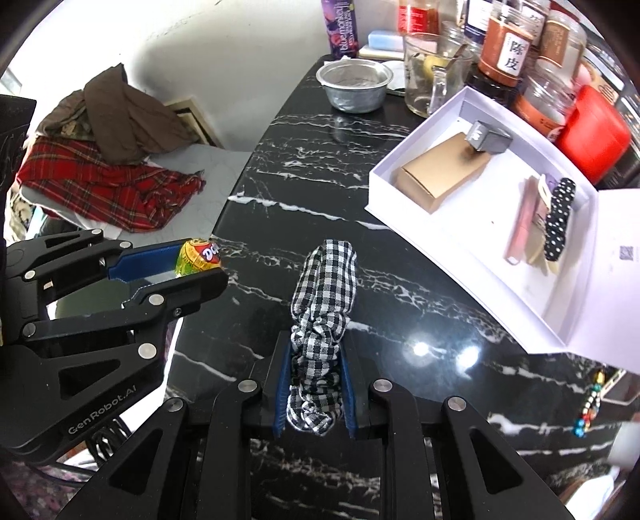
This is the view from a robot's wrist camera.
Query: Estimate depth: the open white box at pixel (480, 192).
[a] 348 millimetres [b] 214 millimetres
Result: b
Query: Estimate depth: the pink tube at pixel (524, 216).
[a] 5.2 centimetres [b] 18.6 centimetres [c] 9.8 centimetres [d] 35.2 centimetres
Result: b
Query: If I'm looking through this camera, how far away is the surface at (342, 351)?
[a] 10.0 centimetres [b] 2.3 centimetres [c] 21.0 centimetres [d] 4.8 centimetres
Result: a
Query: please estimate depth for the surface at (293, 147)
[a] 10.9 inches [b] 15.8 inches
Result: a
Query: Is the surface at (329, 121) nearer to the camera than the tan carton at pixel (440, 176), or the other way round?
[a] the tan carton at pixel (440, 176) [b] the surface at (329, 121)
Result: a
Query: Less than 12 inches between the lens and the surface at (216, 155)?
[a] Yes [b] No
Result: b
